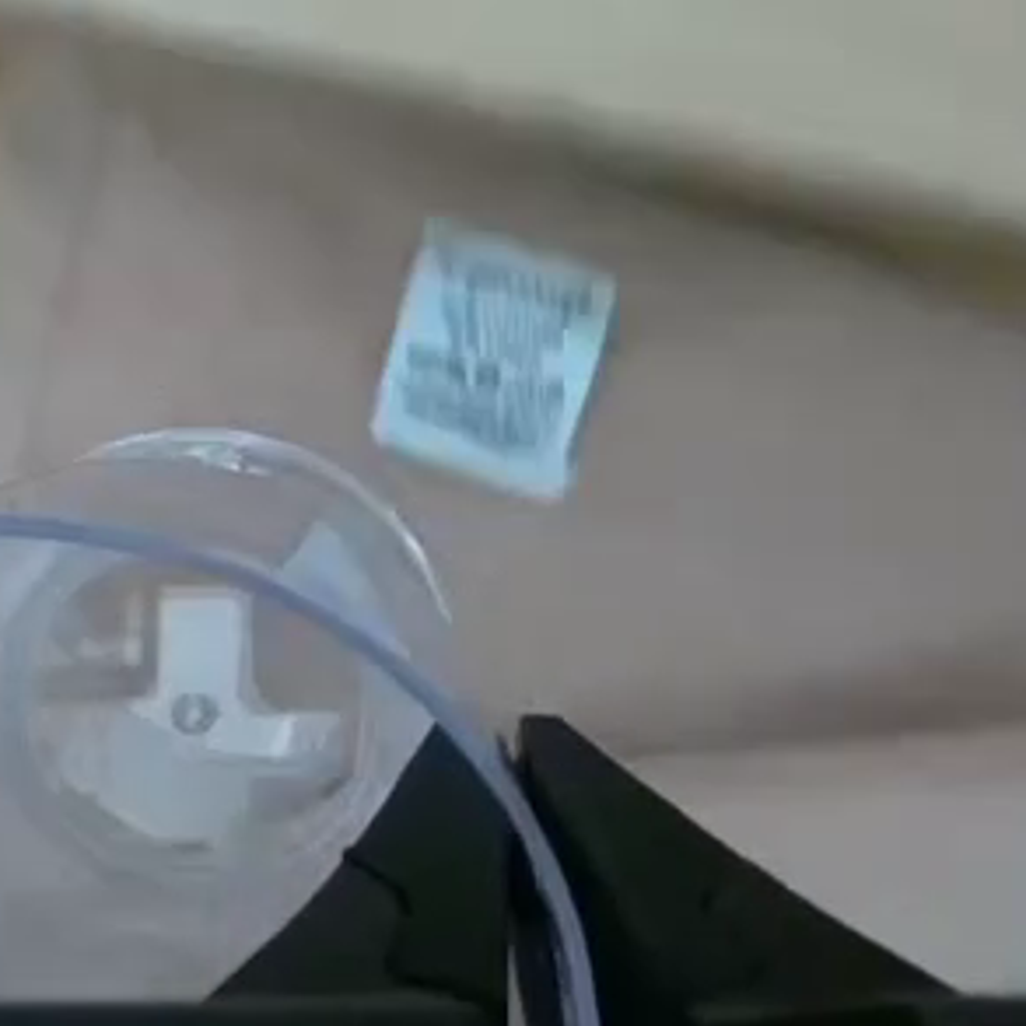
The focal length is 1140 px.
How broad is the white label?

2.6 cm

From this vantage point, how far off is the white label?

14.6 cm

